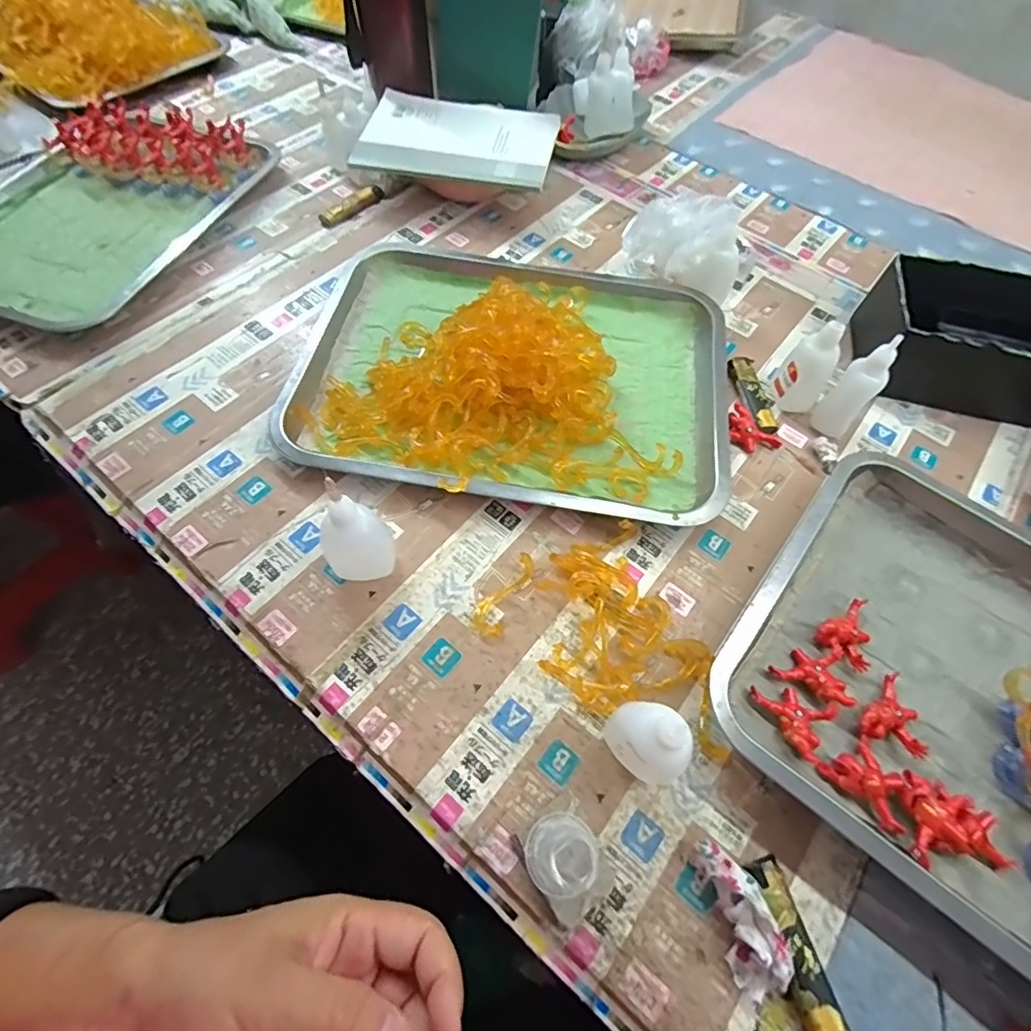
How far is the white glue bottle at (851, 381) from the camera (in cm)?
41.6
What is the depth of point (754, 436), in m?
0.426
